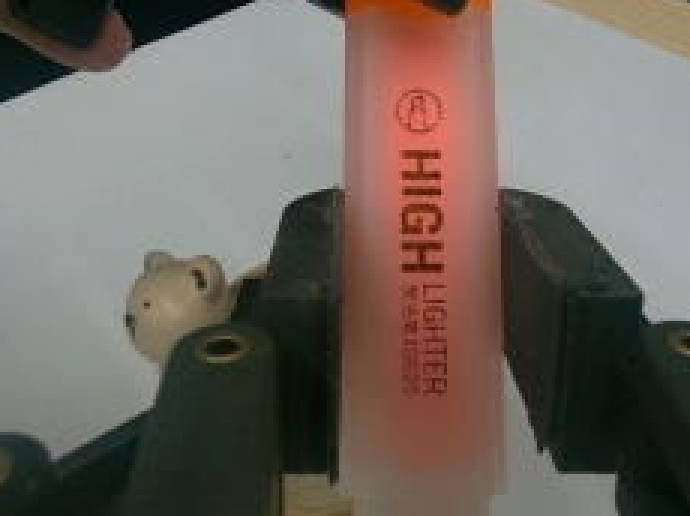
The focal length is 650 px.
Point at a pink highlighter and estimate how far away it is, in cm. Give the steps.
Location: (421, 334)
Opposite edges: (346, 256), (499, 256)
Apparent size = 499 - 346 = 153 px
Real size ~ 2.0 cm
Distance from the camera = focal length * real size / apparent size = 650 * 2.0 / 153 = 8.5 cm
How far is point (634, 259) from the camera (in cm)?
27.3
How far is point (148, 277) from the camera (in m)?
0.156
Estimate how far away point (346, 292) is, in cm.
8.5
